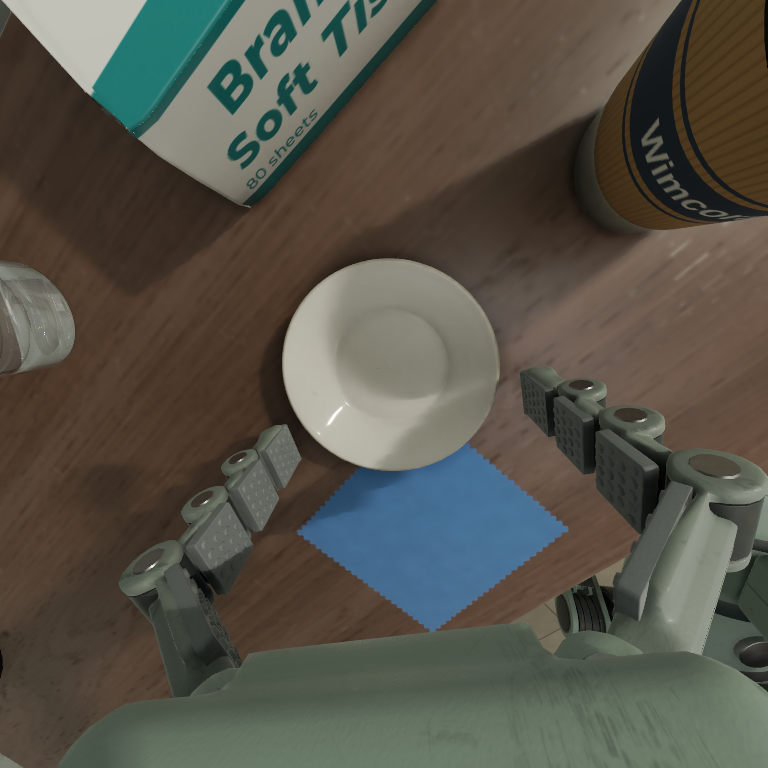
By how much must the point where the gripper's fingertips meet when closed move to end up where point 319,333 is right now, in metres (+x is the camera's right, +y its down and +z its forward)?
(-0.043, -0.043, 0.006)

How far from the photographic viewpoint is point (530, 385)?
0.126m

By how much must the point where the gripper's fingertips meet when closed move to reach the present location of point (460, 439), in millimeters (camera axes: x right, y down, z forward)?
(31, 12, 6)

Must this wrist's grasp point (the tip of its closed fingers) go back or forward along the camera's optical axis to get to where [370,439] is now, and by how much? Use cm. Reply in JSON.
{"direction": "forward", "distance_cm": 1.9}

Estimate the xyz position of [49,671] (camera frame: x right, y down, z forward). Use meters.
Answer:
(-0.305, 0.262, 0.269)

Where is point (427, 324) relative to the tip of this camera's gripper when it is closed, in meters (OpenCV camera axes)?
(0.014, -0.048, 0.008)

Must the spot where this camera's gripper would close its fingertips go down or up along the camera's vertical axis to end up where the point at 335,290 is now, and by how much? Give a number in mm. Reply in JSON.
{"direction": "up", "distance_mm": 62}

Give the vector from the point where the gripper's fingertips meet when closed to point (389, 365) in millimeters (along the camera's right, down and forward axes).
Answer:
(-6, -27, 15)

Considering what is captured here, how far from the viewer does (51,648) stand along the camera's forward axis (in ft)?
0.854

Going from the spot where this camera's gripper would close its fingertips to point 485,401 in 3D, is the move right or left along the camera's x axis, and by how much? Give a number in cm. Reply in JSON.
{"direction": "right", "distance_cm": 4.2}

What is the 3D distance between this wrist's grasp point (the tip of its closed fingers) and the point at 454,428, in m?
0.031

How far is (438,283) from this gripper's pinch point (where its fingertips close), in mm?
67

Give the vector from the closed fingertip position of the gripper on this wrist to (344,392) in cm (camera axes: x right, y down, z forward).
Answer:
(-3.2, -1.2, 2.1)

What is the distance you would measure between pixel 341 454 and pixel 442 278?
0.340 ft

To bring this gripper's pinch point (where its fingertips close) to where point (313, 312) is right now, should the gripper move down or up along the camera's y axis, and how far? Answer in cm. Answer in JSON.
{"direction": "up", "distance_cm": 5.2}

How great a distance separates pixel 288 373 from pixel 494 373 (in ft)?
0.340

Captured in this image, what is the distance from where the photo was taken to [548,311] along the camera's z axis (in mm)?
157

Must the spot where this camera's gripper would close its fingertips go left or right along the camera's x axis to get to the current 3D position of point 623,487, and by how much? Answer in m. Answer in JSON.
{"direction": "right", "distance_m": 0.055}

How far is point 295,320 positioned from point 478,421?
4.12 inches

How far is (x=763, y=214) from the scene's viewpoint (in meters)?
0.088
